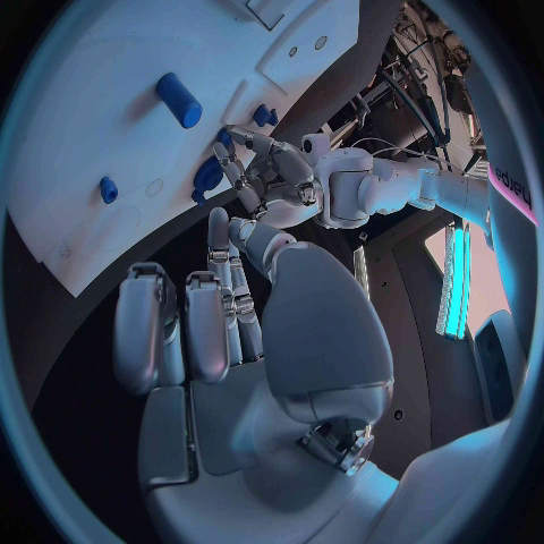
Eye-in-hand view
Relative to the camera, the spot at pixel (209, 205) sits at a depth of 35.8 cm.
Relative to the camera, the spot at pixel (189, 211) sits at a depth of 29.0 cm.
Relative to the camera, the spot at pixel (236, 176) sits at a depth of 18.6 cm.
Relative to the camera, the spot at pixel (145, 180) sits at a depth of 12.6 cm.
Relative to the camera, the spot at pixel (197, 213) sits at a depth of 33.6 cm.
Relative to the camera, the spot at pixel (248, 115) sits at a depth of 17.1 cm.
